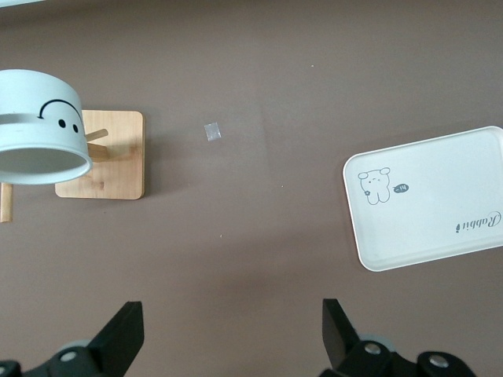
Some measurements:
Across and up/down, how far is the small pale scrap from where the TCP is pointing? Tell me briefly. Translate 6.5 centimetres to the left and 14.1 centimetres up.
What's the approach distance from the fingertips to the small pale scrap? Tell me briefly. 40.1 centimetres from the fingertips.
